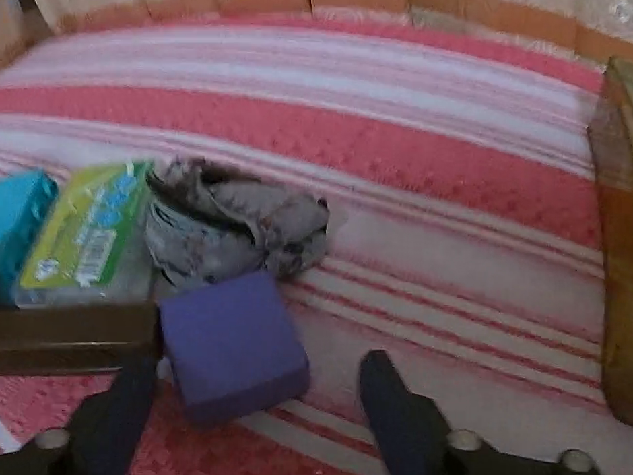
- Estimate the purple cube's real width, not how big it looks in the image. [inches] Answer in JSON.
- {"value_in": 1.5}
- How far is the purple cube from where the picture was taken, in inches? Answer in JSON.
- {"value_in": 4.7}
